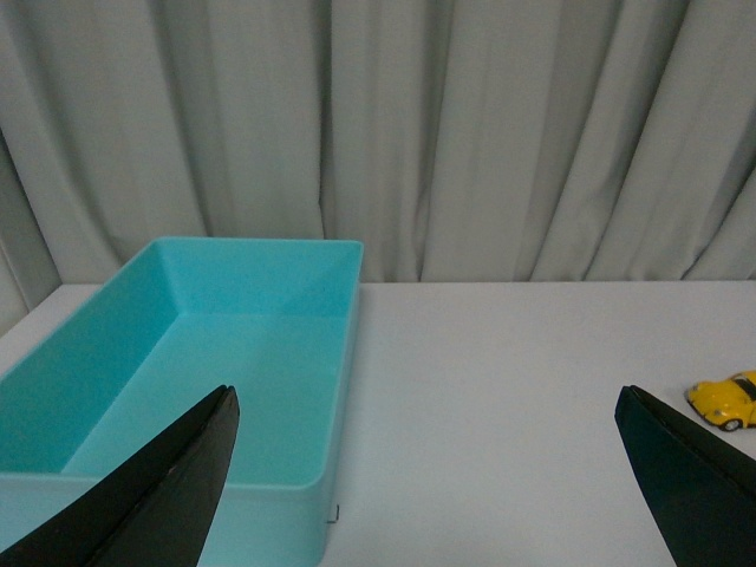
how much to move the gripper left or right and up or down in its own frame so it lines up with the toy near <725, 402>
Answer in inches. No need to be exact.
Aligning the claw with the toy near <725, 402> in the end effector's frame takes 12 in to the right and 9 in down.

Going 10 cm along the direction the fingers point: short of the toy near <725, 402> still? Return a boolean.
true

